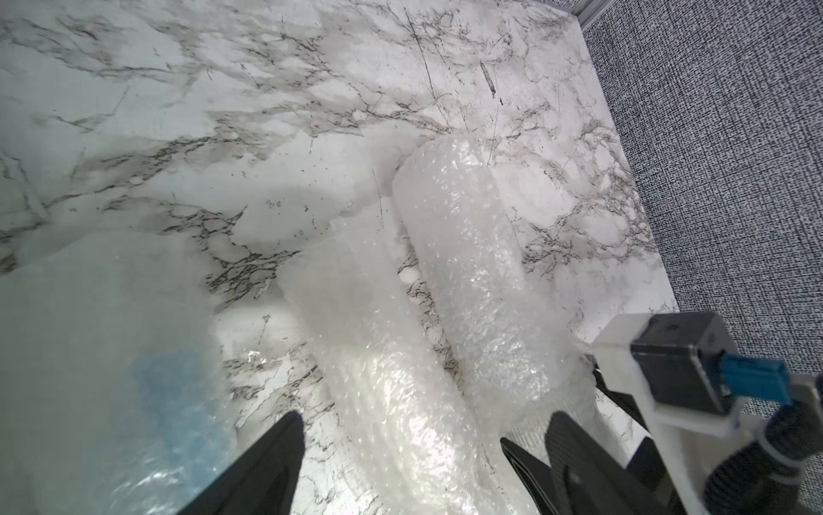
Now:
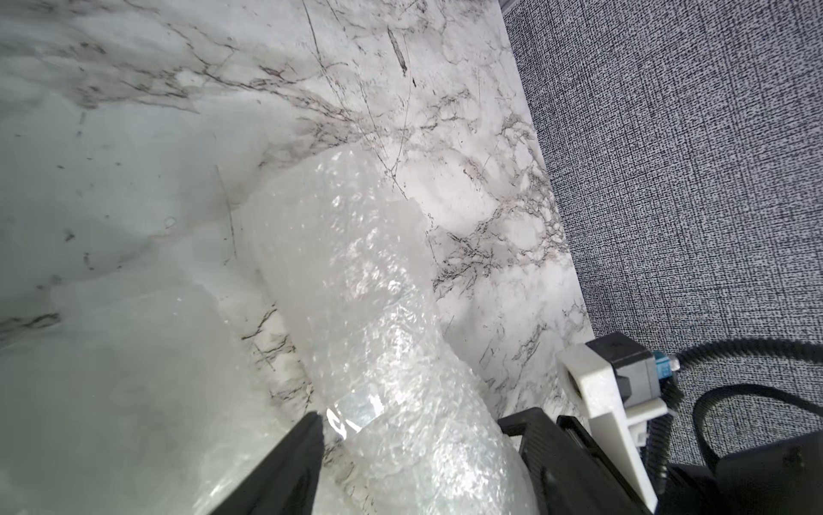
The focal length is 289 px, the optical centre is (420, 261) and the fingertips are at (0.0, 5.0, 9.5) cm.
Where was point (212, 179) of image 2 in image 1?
[370, 178]
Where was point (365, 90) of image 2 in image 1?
[464, 112]
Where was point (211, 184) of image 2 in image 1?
[370, 181]
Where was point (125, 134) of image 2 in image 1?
[329, 151]
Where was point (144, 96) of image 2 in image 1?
[338, 128]
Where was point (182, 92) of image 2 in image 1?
[355, 124]
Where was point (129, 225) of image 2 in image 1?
[331, 204]
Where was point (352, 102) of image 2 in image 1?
[455, 121]
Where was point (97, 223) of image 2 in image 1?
[317, 202]
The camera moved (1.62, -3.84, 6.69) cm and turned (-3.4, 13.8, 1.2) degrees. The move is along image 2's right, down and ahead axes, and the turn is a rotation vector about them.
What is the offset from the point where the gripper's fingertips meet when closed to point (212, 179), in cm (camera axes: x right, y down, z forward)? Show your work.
Match in image 1: (370, 178)
Lens distortion: small
Corrected for the turn = (370, 178) rotated by (3.4, -13.8, -1.2) degrees = (290, 154)
Disparity in x = 290 − 212 = 78 px
Pixels from centre = 290 − 420 = -130 px
Depth = (focal length × move right − pixels from centre × move ahead) ÷ disparity = (289 × 1.62 − (-130) × 6.69) ÷ 78 = (468.18 − (-869.7)) ÷ 78 = 1337.88 ÷ 78 = 17.2 cm
Right of the camera ≈ -12.5 cm
Down from the camera ≈ -4.6 cm
Offset = (right, down, depth) − fingertips = (-12.5, -4.6, 17.2) − (0.0, 5.0, 9.5) = (-12.5, -9.6, 7.7) cm
Between the fingers? no
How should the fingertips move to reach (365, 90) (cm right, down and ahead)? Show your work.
Match in image 1: (464, 112)
Lens distortion: small
Corrected for the turn = (464, 112) rotated by (3.4, -13.8, -1.2) degrees = (391, 90)
Disparity in x = 391 − 365 = 26 px
Pixels from centre = 391 − 420 = -29 px
Depth = (focal length × move right − pixels from centre × move ahead) ÷ disparity = (289 × 1.62 − (-29) × 6.69) ÷ 26 = (468.18 − (-194.01)) ÷ 26 = 662.19 ÷ 26 = 25.5 cm
Right of the camera ≈ -4.9 cm
Down from the camera ≈ -14.2 cm
Offset = (right, down, depth) − fingertips = (-4.9, -14.2, 25.5) − (0.0, 5.0, 9.5) = (-4.9, -19.2, 16.0) cm
Between the fingers? no
